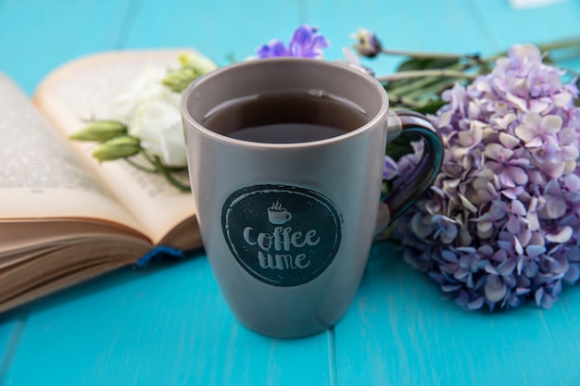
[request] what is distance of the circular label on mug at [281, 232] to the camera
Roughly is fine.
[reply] Around 44 cm
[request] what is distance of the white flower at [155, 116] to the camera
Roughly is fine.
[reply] Around 54 cm
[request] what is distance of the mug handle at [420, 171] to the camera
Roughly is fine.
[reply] Around 49 cm
